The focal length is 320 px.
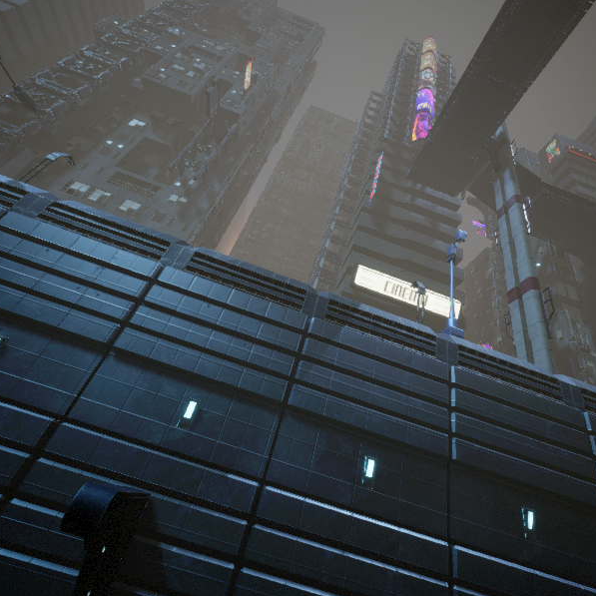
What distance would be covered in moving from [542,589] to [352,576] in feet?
19.6

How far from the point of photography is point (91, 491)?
5535 mm

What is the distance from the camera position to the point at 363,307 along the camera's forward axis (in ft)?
46.5

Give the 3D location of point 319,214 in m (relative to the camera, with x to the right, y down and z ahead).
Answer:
(5.10, -19.12, 73.33)

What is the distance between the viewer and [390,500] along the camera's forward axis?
32.3ft

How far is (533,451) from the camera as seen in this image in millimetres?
11491

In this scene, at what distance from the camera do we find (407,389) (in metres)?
11.7

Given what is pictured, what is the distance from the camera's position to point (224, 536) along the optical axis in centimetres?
839

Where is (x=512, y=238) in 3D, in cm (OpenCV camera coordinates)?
(1651, -458, 2427)

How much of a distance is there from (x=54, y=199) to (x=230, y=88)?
119 ft

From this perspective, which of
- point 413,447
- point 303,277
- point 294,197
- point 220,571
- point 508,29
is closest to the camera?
point 220,571

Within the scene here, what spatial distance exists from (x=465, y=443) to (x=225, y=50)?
5545 centimetres

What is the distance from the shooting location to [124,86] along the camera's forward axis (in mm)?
39439

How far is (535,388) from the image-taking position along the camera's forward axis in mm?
13669

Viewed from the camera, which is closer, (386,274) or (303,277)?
(386,274)

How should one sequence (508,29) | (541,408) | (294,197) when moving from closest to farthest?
1. (541,408)
2. (508,29)
3. (294,197)

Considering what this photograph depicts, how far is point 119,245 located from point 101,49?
147ft

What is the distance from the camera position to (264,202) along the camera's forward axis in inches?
2818

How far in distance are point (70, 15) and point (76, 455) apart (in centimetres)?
7391

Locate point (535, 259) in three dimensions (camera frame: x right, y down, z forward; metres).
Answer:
(28.99, -4.71, 38.40)

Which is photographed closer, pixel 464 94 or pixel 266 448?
pixel 266 448

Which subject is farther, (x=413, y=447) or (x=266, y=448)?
(x=413, y=447)

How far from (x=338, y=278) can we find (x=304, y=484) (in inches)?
1000
